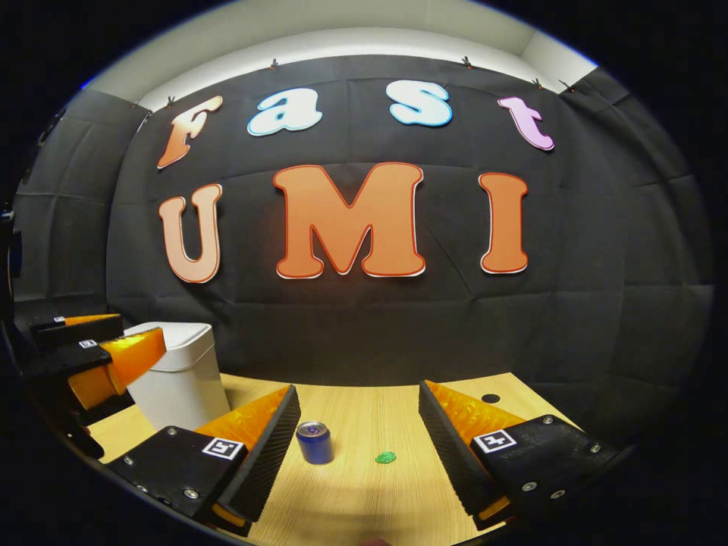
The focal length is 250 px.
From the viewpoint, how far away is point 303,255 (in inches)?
22.74

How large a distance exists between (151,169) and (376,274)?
866 mm

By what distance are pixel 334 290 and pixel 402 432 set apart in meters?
0.40

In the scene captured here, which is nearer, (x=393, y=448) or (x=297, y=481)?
(x=297, y=481)

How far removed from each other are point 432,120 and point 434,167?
0.574 ft

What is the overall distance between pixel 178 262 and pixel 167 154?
45.2 centimetres

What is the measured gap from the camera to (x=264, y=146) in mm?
545

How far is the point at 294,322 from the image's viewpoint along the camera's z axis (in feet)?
2.00

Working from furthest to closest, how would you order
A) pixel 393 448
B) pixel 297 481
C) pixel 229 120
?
pixel 229 120 → pixel 393 448 → pixel 297 481

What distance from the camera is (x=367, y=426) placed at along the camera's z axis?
44.3 centimetres

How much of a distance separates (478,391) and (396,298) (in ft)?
1.22

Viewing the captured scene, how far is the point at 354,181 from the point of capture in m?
0.55

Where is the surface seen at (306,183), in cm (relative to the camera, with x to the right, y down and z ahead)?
(-12.9, -24.4, 55.0)

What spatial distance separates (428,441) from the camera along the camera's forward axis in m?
0.37

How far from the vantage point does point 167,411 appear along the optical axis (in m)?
0.27

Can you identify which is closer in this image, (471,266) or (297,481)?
(297,481)

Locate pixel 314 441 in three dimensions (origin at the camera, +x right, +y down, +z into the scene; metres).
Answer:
(-0.069, 0.287, 0.289)

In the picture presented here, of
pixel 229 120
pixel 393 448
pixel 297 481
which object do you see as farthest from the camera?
pixel 229 120

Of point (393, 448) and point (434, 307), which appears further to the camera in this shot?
point (434, 307)

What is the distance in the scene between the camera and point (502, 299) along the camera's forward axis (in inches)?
23.04

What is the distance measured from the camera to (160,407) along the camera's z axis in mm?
263

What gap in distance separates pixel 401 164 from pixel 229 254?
0.50 meters

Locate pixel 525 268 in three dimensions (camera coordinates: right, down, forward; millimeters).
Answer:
(432, -27, 570)
